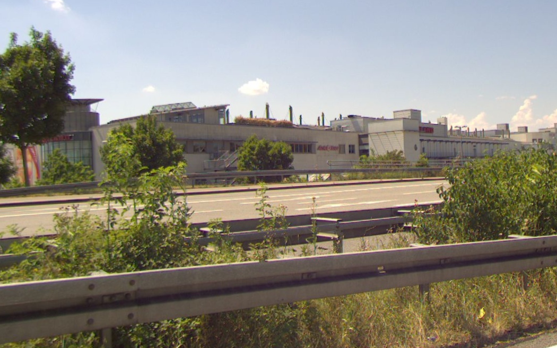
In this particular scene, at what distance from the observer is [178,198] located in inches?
162

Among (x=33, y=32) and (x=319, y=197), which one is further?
(x=33, y=32)

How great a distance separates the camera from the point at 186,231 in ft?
14.5

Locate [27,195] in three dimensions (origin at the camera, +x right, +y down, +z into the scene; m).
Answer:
(-9.02, 0.73, 20.05)

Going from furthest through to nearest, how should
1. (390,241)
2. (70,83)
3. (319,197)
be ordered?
(70,83) > (319,197) > (390,241)

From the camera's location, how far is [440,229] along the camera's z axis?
19.9 feet

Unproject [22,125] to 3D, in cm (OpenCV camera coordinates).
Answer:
(-1200, -224, 2610)

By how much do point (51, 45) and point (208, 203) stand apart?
15777mm

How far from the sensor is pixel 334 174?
3437cm

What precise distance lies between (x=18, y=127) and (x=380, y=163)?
24.5 metres

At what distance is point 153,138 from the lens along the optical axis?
3588 centimetres

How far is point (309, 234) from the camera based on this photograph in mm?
4991

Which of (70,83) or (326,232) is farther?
(70,83)

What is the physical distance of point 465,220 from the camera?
600 centimetres

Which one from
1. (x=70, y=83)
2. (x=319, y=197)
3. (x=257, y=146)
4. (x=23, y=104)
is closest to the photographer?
(x=319, y=197)

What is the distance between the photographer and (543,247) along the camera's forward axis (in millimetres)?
5023

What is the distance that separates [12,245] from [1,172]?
35928mm

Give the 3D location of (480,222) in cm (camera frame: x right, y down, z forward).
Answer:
(244, 56, 610)

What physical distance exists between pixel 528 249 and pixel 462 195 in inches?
51.1

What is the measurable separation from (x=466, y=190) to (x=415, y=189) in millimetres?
15979

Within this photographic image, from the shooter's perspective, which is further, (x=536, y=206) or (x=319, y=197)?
(x=319, y=197)

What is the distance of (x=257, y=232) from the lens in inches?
192

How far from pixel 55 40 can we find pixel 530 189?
2728 cm
